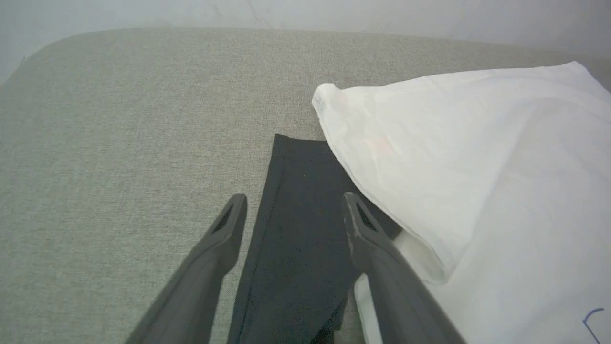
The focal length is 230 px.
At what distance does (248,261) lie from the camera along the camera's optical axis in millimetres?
150

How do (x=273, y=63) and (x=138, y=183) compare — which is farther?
(x=273, y=63)

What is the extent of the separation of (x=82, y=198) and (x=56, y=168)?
49 mm

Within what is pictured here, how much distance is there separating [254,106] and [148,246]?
14.5cm

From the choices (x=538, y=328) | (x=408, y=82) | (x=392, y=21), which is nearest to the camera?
(x=538, y=328)

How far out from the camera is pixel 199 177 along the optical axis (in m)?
0.185

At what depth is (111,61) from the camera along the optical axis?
0.269 meters

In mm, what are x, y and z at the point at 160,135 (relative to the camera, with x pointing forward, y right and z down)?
(207, -129, -28)

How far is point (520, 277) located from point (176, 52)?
0.390 metres

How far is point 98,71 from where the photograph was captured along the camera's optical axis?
0.259 metres

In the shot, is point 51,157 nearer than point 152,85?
Yes

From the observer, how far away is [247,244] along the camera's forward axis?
0.157m

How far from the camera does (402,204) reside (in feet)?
0.548

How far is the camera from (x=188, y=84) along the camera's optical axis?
9.72 inches

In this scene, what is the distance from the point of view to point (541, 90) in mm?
250

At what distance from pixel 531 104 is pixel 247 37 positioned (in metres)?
0.335

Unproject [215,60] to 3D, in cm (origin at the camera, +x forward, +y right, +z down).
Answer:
(27.0, -10.3, -12.4)

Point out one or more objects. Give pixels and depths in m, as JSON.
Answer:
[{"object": "black sleeve", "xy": [296, 248], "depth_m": 0.157}]
